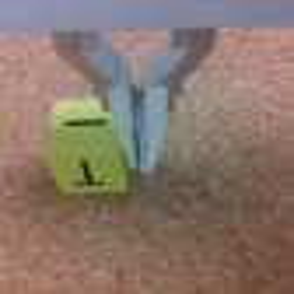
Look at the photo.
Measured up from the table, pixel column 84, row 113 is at 30 millimetres.
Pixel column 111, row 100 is 58 millimetres above the table.
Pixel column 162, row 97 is 59 millimetres above the table.
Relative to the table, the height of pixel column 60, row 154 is 24 millimetres.
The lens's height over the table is 166 millimetres.
